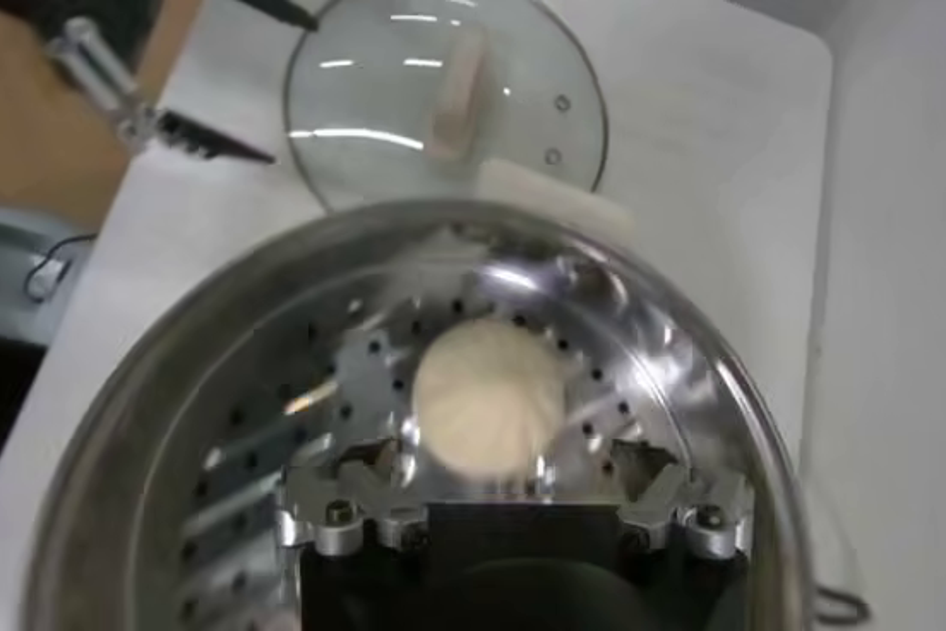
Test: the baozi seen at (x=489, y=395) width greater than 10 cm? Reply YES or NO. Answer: NO
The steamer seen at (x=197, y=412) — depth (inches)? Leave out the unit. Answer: 10.4
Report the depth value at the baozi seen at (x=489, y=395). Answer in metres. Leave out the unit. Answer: 0.253
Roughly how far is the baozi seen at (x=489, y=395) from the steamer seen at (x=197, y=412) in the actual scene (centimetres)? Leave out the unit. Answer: 13.9
